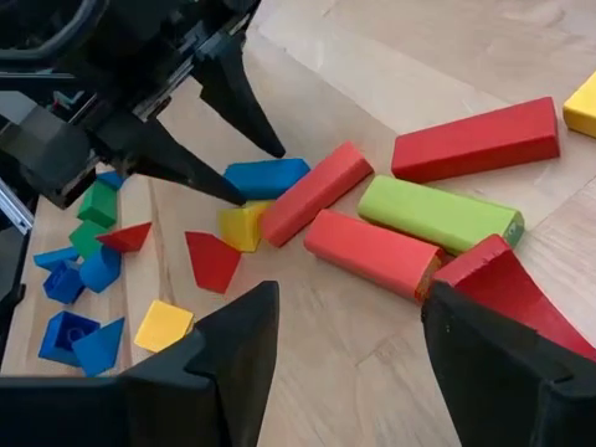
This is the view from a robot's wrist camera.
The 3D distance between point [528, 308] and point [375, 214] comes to 85 millimeters.
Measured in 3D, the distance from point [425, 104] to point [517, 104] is 54 millimeters.
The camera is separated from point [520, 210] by 171 millimeters.
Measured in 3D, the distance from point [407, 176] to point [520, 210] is 59 millimeters.
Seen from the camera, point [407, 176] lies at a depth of 211 millimeters.
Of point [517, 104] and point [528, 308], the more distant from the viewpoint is point [517, 104].
